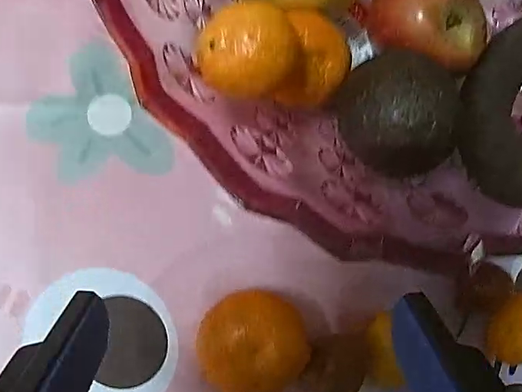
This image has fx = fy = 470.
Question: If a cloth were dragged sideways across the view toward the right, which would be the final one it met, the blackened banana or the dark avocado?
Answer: the blackened banana

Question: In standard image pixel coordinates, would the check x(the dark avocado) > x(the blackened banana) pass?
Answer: no

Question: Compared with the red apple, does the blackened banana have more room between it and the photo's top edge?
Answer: yes

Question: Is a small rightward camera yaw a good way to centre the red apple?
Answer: yes

